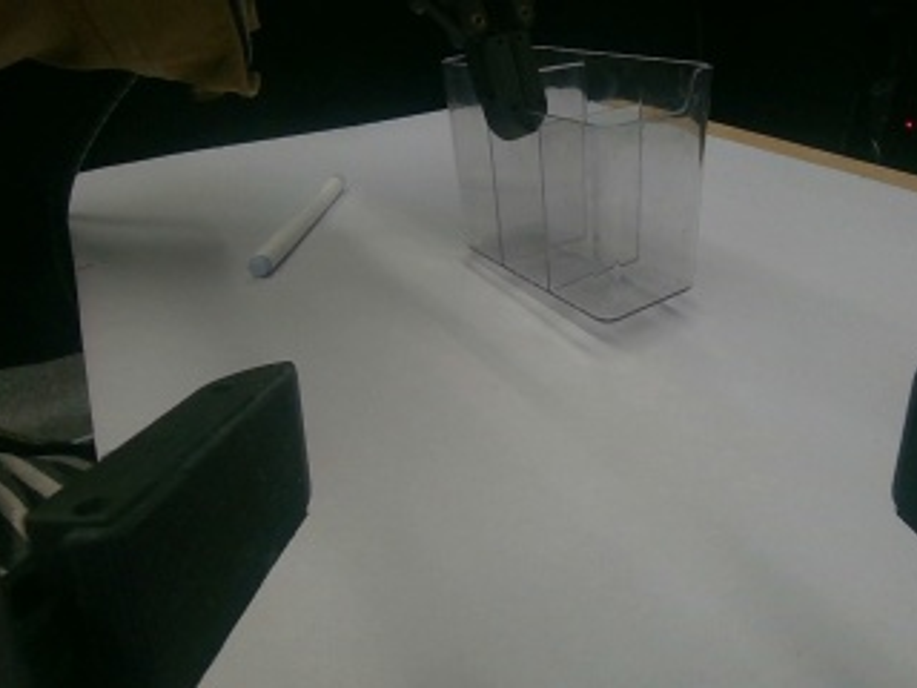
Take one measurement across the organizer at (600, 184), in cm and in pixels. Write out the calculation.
Real span: about 12.9 cm
Opposite edges: (557, 296), (579, 50)
Span in the image = sqrt((579 - 557)^2 + (296 - 50)^2) = 247 px
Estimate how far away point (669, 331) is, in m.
0.301
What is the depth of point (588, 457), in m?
0.229
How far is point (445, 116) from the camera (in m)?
0.670
